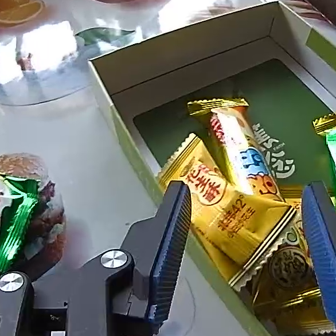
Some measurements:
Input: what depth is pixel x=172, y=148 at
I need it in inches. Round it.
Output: 8
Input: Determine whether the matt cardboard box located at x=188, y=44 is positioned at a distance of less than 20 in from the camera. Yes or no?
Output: Yes
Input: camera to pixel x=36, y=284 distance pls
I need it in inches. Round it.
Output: 3
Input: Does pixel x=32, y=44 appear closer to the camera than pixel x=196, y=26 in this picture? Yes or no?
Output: No
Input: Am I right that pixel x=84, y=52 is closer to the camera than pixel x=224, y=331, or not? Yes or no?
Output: No
